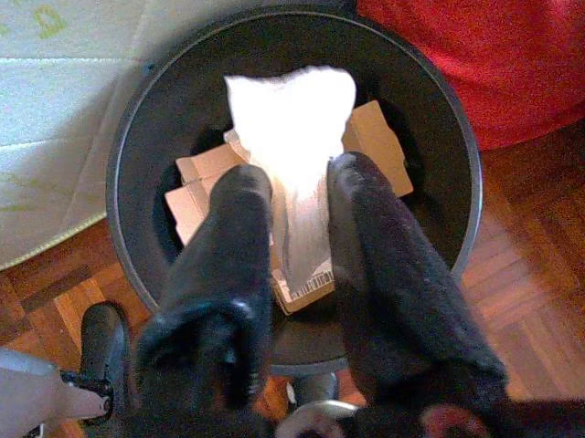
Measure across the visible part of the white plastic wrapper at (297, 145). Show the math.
True size ≈ 5.9 cm
Edge pixels: (289, 74), (312, 272)
Size in the image = sqrt((312 - 289)^2 + (272 - 74)^2) = 199 px
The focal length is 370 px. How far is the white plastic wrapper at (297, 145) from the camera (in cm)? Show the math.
Depth = focal length * true size / size in the image = 370 * 5.9 / 199 = 11.0 cm
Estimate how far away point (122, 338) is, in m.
0.54
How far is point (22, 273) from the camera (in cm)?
56.3
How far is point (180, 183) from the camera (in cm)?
36.1
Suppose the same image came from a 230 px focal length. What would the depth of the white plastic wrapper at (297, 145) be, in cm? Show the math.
Depth = focal length * true size / size in the image = 230 * 5.9 / 199 = 6.8 cm
